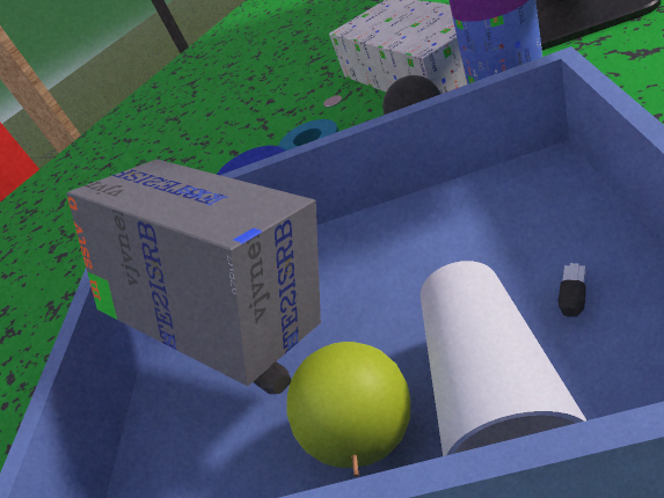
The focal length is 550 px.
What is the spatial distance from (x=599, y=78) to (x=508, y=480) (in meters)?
0.281

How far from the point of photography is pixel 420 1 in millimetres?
637

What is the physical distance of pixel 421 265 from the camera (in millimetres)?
406

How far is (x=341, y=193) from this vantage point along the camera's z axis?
0.468 m

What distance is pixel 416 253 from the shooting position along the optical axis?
41.7 centimetres

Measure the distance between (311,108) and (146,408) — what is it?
1.348 feet

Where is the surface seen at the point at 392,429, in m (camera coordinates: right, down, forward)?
(0.030, 0.089, 0.276)

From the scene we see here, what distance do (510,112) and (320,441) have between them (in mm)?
293

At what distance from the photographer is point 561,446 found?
0.208 meters

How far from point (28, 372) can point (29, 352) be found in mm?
27

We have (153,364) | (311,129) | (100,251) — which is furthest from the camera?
(311,129)

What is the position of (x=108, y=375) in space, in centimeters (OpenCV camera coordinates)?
(-15.9, 9.0, 39.3)

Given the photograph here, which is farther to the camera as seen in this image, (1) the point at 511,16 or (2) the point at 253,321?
(1) the point at 511,16

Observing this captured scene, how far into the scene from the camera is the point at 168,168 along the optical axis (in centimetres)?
34.8

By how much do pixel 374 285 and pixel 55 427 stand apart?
226mm

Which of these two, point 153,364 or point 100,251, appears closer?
point 100,251

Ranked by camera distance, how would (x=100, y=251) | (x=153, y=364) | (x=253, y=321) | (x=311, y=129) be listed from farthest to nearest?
(x=311, y=129)
(x=153, y=364)
(x=100, y=251)
(x=253, y=321)

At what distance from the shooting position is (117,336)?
41.9cm

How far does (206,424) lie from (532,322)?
8.59 inches

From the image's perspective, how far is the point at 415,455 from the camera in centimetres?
30.2

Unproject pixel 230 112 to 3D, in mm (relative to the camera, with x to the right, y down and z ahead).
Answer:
(-139, -186, 753)

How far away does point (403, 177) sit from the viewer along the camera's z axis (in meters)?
0.462
